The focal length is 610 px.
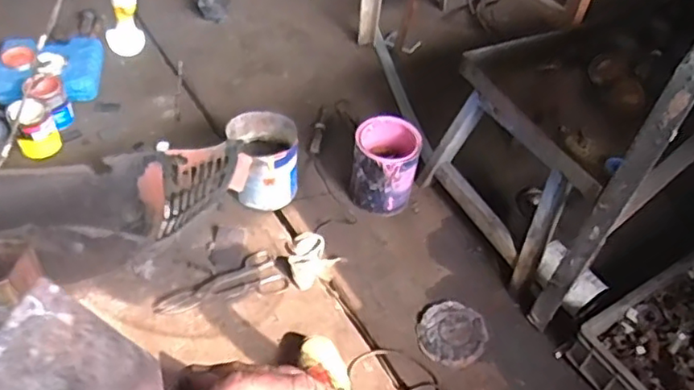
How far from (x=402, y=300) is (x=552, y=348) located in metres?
0.337

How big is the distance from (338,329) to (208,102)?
76.7 cm

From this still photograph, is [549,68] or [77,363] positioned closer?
[77,363]

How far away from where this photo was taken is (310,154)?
1.597m

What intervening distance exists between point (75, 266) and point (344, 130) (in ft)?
2.529

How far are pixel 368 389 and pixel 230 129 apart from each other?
68.3 cm

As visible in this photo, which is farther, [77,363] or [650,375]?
[650,375]

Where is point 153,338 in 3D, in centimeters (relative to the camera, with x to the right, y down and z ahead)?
(-40.6, 29.9, 128.3)

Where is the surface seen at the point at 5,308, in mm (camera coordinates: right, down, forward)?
(-622, 206, 1115)

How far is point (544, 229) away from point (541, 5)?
1.844 ft

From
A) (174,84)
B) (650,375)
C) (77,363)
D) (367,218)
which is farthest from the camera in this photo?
(174,84)

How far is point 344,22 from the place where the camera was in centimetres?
200.8

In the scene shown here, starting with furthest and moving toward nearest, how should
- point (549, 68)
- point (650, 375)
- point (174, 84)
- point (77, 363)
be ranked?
1. point (174, 84)
2. point (549, 68)
3. point (650, 375)
4. point (77, 363)

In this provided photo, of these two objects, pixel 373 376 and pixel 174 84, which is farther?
pixel 174 84

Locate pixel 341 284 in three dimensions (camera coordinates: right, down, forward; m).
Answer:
(-0.012, 0.202, 1.392)

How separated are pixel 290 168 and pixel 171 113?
1.574ft

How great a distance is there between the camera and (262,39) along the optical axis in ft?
6.336

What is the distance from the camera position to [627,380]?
1153mm

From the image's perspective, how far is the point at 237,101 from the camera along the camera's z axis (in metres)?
1.690

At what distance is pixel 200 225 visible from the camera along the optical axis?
1459 mm

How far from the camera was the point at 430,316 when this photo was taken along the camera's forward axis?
52.57 inches

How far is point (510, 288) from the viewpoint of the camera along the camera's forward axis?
1405 mm

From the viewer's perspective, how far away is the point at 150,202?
1393mm
